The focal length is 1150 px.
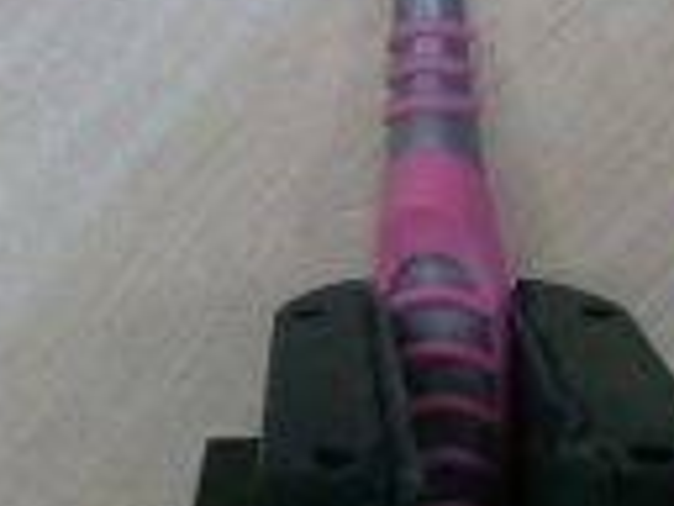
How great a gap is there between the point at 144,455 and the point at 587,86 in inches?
2.23

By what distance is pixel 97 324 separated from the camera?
11.3cm

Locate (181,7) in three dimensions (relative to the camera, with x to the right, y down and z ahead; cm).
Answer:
(-1.5, -2.4, 11.3)

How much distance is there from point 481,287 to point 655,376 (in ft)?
0.05

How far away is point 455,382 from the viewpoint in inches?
3.47

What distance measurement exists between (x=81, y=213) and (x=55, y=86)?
13 mm

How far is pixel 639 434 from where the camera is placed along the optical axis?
0.07 metres

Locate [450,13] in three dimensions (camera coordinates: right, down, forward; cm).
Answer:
(1.1, -2.3, 11.0)

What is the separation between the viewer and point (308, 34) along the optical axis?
11.2 cm

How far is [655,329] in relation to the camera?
0.11m

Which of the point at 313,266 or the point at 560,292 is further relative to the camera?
the point at 313,266

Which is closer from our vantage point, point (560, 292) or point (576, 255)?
point (560, 292)

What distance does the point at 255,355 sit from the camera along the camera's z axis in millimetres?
113

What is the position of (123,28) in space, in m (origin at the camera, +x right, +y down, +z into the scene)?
(-0.021, -0.022, 0.113)

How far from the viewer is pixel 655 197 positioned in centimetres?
11.2

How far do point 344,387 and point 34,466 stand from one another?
0.05 metres

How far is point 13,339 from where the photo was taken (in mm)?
114

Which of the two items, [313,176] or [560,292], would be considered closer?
[560,292]

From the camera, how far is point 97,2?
113 millimetres

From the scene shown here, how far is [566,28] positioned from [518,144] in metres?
0.01
